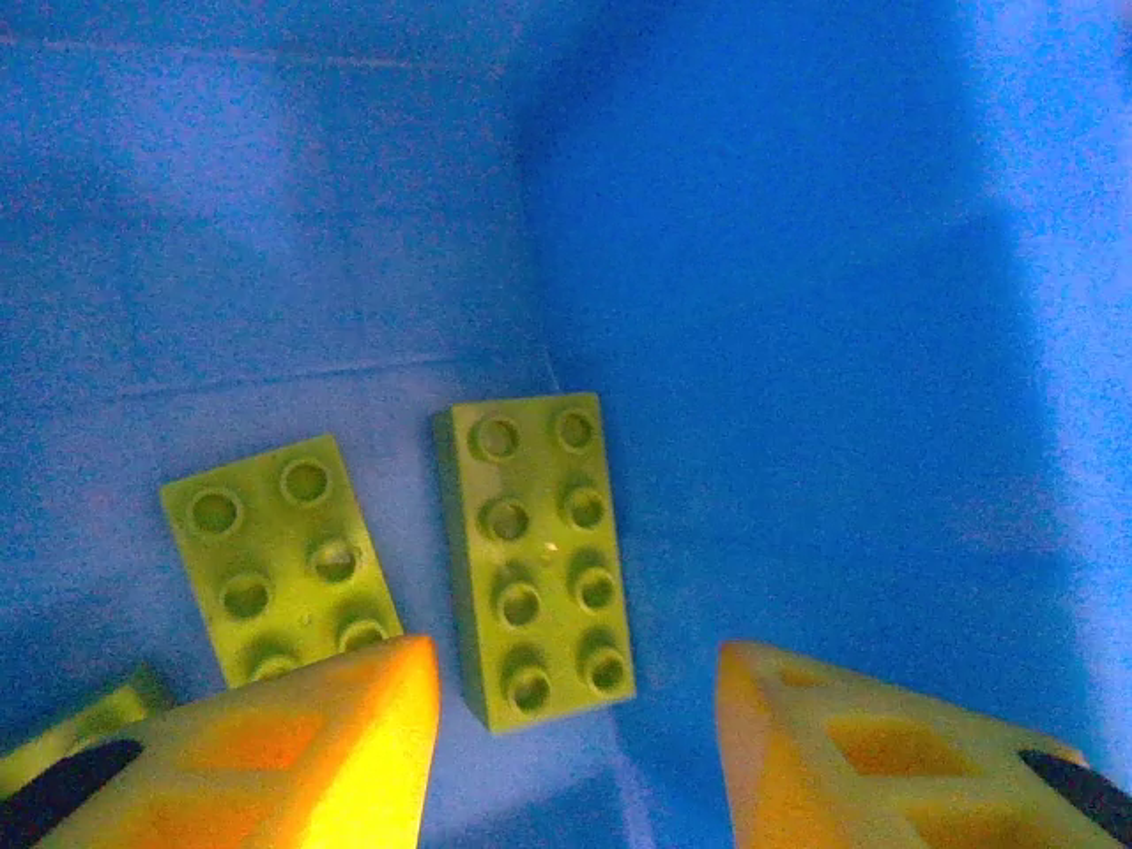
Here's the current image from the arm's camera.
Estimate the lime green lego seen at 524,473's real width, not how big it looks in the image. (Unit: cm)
3.3 cm.

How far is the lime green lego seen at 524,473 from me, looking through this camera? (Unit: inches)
5.3 in.

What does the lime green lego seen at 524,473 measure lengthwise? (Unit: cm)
6.1 cm.

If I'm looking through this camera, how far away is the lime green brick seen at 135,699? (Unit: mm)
110 mm.

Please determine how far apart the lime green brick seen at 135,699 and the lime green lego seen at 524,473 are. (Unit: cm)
7.5 cm.

